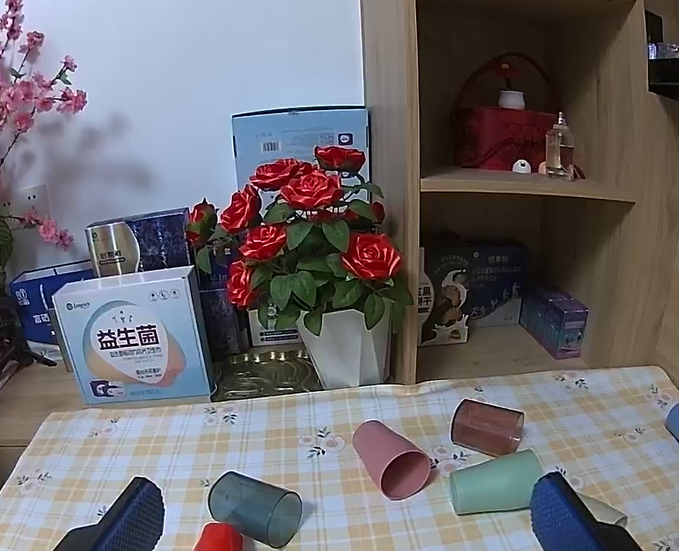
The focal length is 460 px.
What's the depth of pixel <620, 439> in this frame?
About 58.7 centimeters
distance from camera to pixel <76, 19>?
About 82.3 centimeters
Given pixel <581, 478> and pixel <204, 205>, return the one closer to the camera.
Pixel <581, 478>
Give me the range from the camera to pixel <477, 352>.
About 93.6 centimeters
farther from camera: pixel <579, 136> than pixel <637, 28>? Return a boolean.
True
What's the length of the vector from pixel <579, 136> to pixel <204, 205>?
About 75.2 centimeters
